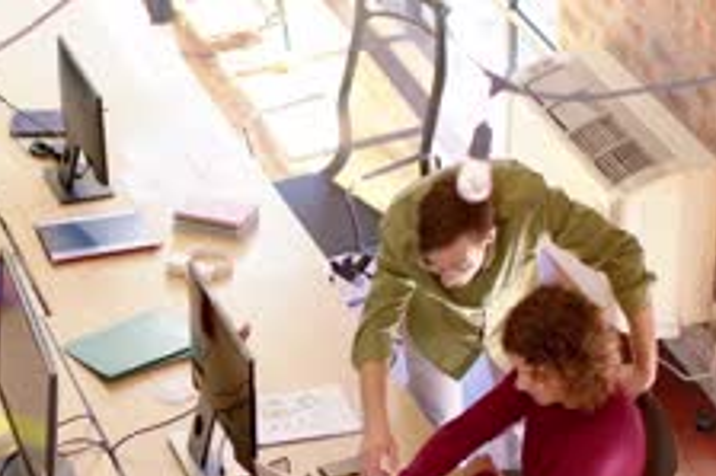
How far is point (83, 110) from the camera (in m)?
5.727
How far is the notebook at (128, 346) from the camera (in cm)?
524.8
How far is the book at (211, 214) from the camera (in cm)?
566.6
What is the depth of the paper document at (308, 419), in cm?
498.0
